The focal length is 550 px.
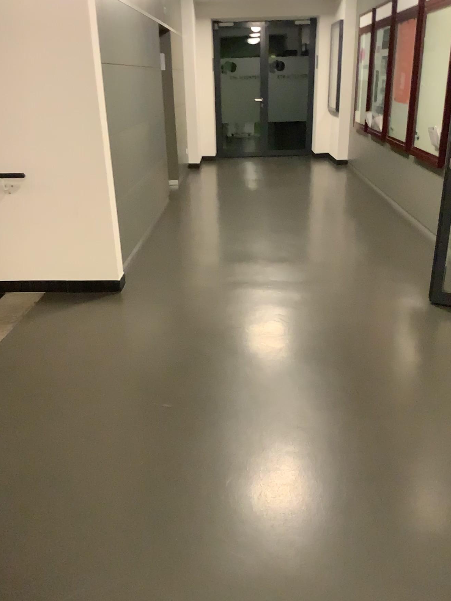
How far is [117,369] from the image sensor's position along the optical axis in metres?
3.00

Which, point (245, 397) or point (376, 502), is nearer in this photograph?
point (376, 502)

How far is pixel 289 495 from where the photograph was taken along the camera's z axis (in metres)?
2.06

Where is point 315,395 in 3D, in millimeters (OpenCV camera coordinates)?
(444, 470, 2711)

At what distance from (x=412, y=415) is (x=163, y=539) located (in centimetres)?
129

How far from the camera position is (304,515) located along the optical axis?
196 cm

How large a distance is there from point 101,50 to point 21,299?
192 centimetres

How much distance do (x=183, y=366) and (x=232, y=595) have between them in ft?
4.82

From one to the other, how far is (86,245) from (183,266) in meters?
0.88

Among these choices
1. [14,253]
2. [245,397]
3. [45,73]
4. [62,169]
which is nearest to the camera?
[245,397]

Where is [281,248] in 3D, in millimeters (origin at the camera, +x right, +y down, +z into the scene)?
(509, -472, 4946)

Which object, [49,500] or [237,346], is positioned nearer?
[49,500]

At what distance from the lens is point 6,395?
2.78 m

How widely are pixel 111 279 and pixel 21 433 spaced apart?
5.93 feet

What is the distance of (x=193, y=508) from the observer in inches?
79.3

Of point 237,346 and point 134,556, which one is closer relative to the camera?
point 134,556

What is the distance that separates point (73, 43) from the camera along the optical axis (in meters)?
3.46

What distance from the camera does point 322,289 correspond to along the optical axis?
4.00 m

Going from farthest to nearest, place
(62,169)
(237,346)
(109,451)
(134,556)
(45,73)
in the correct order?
(62,169)
(45,73)
(237,346)
(109,451)
(134,556)

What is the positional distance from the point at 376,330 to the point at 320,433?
1.13m

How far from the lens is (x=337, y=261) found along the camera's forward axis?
15.0 ft

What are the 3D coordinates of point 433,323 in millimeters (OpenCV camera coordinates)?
(1302, 142, 3416)

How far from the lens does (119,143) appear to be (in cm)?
440
